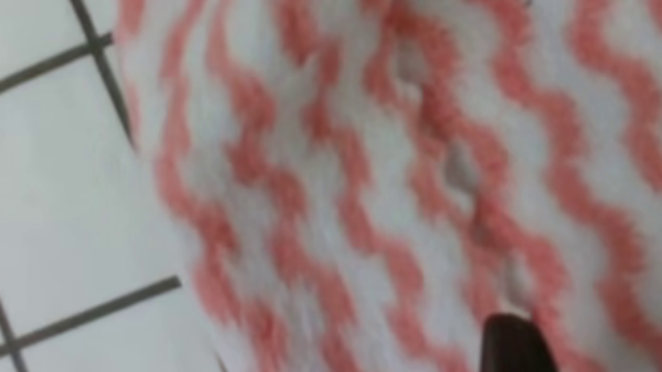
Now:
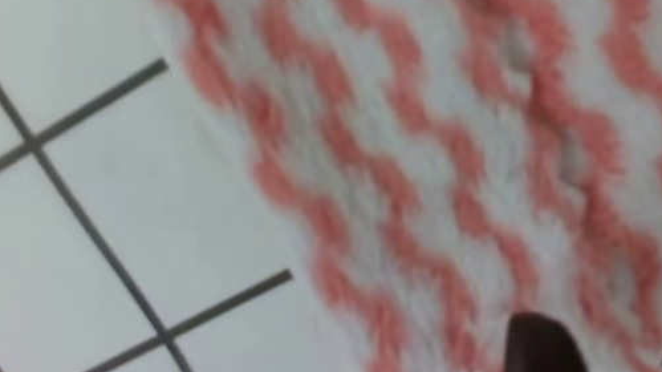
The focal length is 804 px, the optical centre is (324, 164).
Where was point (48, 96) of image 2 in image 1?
[45, 272]
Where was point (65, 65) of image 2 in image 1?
[68, 245]
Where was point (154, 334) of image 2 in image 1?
out of view
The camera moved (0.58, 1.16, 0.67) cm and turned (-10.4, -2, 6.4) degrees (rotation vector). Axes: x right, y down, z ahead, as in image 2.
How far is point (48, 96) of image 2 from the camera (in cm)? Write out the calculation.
Match in image 1: (45, 272)
Lens distortion: small
Without the rotation = (45, 272) rotated by (10.4, 2, -6.4) degrees = (84, 153)
Shift in y = 153 - 96 = 57 px
Pixels from centre = 153 - 164 = -11 px
Depth = (focal length * move down - pixels from centre * move ahead) / shift = (804 * 1.16 - (-11) * 0.67) / 57 = (932.64 - (-7.37)) / 57 = 940.01 / 57 = 16.5 cm
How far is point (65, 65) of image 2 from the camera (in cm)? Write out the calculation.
Match in image 1: (68, 245)
Lens distortion: small
Without the rotation = (68, 245) rotated by (10.4, 2, -6.4) degrees = (102, 125)
Shift in y = 125 - 65 = 60 px
Pixels from centre = 125 - 164 = -39 px
Depth = (focal length * move down - pixels from centre * move ahead) / shift = (804 * 1.16 - (-39) * 0.67) / 60 = (932.64 - (-26.13)) / 60 = 958.77 / 60 = 16.0 cm
